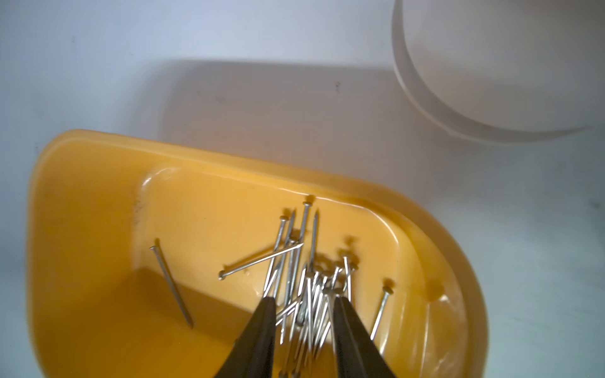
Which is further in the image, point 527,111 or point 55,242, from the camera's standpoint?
point 55,242

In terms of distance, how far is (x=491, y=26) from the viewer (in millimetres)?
111

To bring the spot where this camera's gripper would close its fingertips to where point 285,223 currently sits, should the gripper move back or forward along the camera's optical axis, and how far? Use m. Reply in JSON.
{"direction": "forward", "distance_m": 0.054}

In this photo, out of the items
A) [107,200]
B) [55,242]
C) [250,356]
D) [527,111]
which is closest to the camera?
[250,356]

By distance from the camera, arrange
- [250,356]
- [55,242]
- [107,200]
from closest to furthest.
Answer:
1. [250,356]
2. [55,242]
3. [107,200]

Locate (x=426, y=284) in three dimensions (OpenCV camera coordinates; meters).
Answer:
(0.073, 0.054, 0.125)

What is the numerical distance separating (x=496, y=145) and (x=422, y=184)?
0.134 ft

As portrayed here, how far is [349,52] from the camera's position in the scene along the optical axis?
13.3 centimetres

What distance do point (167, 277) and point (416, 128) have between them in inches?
8.57

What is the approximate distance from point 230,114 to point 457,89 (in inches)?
5.72

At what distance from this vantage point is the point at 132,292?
0.184 metres

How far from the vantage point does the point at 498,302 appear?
121 millimetres

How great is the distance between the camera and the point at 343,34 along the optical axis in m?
0.134

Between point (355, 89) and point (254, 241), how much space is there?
0.393 feet

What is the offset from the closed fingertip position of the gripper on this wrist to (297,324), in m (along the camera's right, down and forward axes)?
(-0.004, 0.041, 0.056)

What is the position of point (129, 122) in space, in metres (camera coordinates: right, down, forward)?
(-0.154, -0.053, 0.188)

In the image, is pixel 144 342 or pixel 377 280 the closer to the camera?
pixel 377 280

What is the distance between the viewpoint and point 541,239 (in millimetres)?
113

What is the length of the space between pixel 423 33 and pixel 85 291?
10.97 inches

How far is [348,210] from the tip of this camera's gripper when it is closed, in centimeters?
6.2

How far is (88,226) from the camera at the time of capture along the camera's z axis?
0.153m

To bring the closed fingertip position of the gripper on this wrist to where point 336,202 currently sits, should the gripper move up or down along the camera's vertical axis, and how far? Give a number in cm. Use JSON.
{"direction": "up", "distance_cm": 4.1}

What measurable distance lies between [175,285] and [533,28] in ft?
0.927

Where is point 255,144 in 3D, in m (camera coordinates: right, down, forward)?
(-0.035, -0.029, 0.155)

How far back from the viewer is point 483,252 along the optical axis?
12.1 centimetres

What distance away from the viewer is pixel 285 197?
0.148 m

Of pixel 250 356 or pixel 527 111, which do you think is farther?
pixel 527 111
